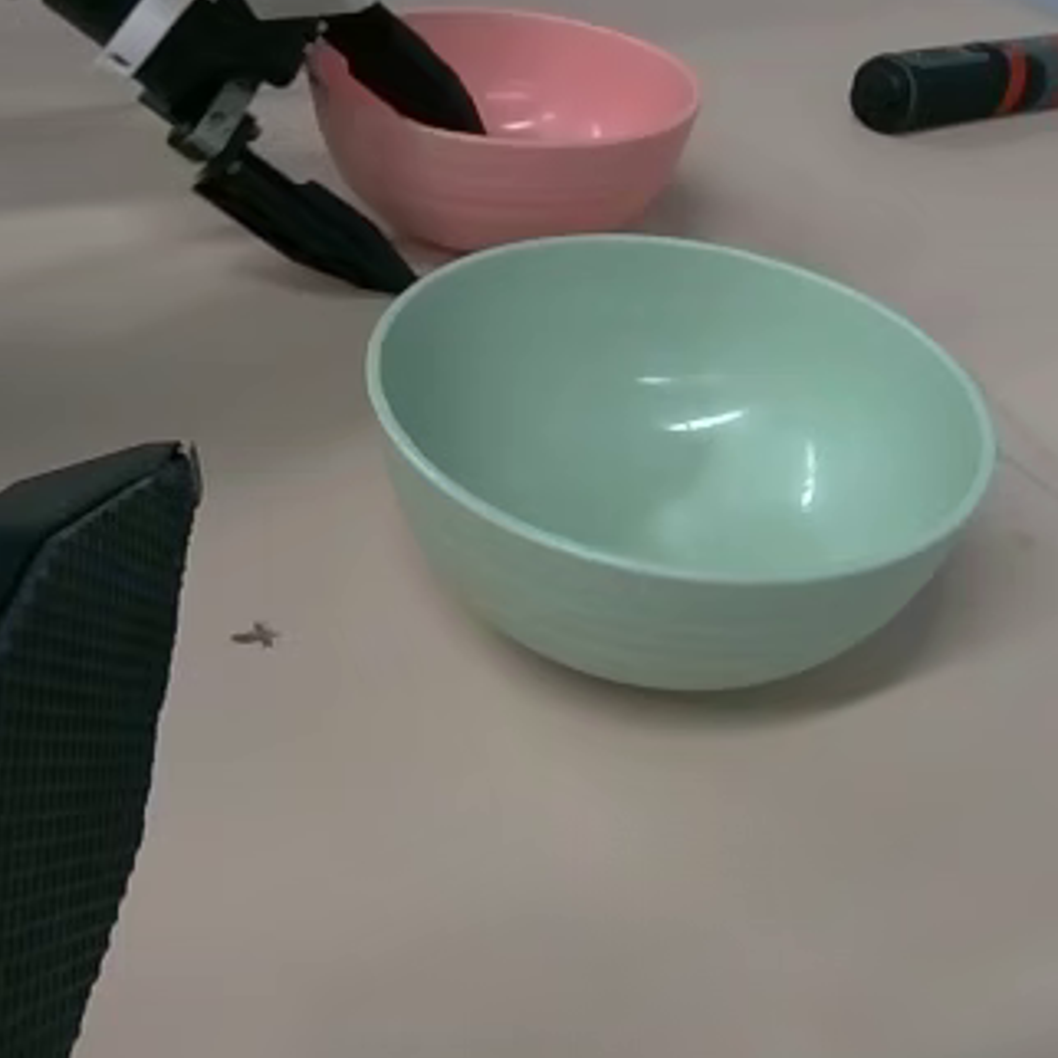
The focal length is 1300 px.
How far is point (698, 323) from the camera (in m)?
0.332
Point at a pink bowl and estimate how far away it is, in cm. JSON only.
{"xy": [586, 110], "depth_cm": 48.3}
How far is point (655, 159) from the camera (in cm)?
40.1
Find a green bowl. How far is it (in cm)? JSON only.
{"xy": [681, 464], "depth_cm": 32.4}
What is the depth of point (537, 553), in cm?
22.8
